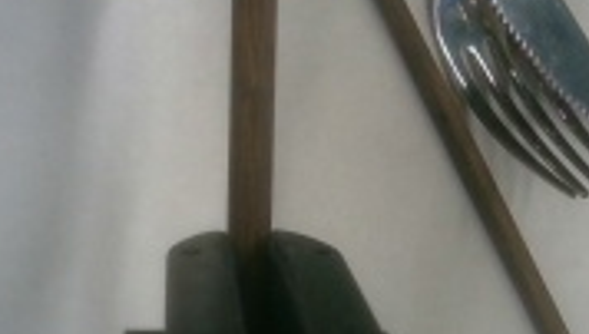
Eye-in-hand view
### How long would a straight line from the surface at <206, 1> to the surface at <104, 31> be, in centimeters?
2.3 centimeters

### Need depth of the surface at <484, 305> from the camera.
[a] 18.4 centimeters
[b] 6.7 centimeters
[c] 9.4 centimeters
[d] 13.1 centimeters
[a]

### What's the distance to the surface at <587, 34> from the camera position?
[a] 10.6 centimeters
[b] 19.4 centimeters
[b]

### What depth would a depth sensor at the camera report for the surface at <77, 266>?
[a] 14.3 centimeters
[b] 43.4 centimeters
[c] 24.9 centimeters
[a]

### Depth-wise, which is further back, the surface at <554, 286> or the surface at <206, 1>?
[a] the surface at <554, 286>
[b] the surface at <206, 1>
[a]

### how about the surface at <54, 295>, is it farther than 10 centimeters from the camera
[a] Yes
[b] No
[a]

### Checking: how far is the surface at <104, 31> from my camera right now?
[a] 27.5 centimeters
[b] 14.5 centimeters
[b]

